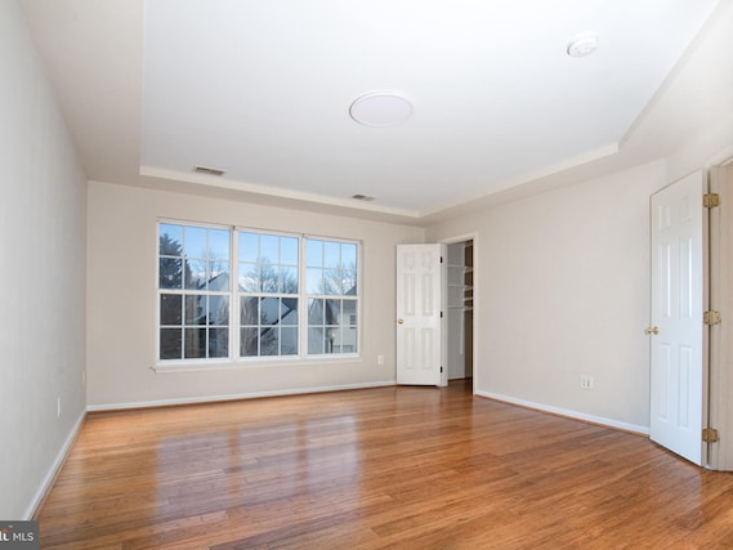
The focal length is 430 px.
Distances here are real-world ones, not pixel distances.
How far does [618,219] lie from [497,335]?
2023mm

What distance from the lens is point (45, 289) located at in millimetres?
2615

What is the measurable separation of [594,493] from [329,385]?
3889mm

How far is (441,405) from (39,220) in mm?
4350

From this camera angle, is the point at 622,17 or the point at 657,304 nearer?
the point at 622,17

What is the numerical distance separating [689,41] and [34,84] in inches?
137

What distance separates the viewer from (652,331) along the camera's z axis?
12.3ft

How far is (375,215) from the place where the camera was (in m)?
6.25

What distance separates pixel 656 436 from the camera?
3656 millimetres

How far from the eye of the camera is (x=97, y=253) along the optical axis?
4.69m

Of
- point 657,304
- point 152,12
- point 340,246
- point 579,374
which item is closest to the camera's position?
point 152,12

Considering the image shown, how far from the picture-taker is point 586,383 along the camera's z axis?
448 centimetres

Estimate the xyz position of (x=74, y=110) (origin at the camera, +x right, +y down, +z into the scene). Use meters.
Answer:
(-2.03, -1.14, 2.96)

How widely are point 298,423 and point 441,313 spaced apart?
120 inches

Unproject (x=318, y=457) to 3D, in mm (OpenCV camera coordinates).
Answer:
(-362, 1381, 3252)

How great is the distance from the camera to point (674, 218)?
3512 millimetres

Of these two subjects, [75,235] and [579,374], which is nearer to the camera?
[75,235]

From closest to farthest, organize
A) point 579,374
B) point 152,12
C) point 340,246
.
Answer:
1. point 152,12
2. point 579,374
3. point 340,246

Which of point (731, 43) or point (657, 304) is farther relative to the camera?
point (657, 304)

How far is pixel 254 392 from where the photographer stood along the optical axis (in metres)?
5.48

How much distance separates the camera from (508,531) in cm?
221

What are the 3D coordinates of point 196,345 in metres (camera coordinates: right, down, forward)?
(-2.08, 0.87, 5.25)

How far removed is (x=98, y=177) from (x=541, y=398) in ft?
17.8
